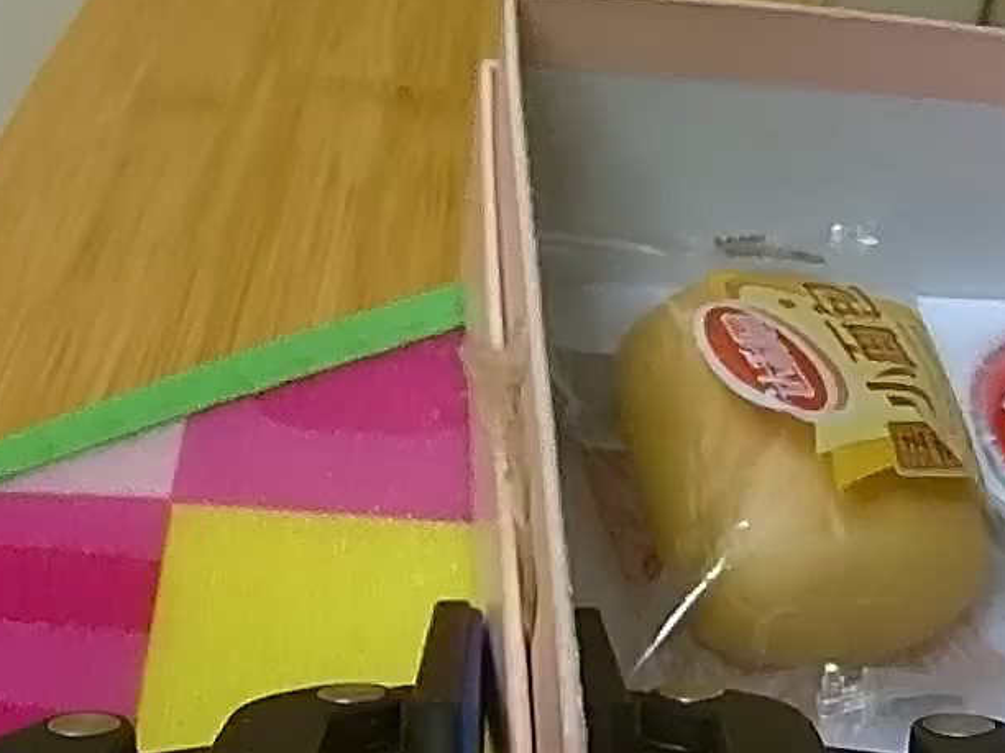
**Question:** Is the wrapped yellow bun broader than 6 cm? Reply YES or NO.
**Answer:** NO

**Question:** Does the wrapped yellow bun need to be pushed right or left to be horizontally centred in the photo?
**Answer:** left

